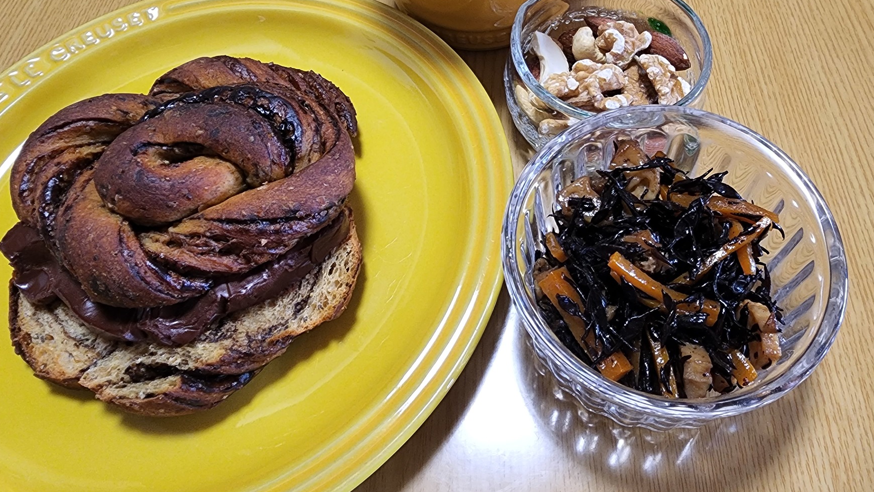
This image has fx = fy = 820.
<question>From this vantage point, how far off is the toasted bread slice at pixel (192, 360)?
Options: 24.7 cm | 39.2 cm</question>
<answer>24.7 cm</answer>
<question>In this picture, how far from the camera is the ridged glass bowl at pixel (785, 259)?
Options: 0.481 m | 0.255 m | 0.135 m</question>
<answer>0.255 m</answer>
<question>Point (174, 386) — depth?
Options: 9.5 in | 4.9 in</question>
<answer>9.5 in</answer>
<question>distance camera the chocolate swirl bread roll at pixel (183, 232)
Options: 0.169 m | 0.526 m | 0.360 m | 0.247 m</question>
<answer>0.247 m</answer>
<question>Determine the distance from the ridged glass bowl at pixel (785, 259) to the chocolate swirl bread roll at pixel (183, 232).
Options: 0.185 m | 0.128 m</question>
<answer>0.185 m</answer>
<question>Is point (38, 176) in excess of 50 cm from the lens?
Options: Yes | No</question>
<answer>No</answer>
